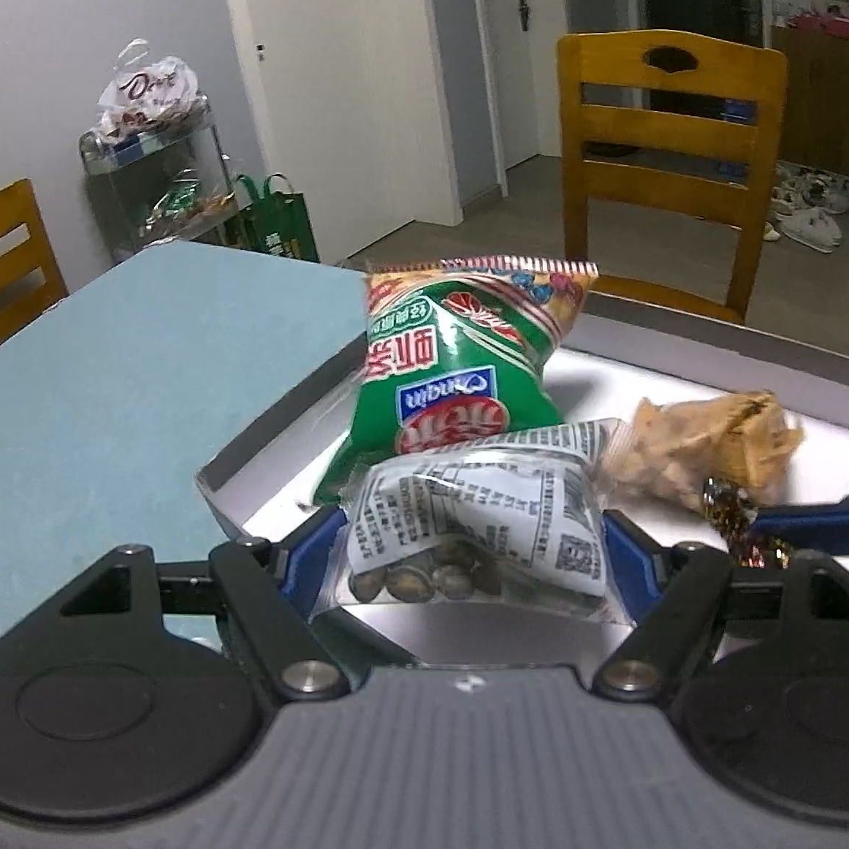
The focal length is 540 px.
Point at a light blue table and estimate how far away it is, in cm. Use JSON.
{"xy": [93, 411], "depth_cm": 31.2}
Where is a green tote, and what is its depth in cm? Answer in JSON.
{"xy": [280, 221], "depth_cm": 149.7}
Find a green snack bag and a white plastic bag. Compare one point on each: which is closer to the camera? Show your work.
Green snack bag: at (459, 367), depth: about 18.1 cm
White plastic bag: at (148, 90), depth: about 95.5 cm
Comparison: 18.1 < 95.5
Answer: green snack bag
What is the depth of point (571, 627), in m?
0.167
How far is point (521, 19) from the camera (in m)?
2.616
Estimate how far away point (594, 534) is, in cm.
11.9
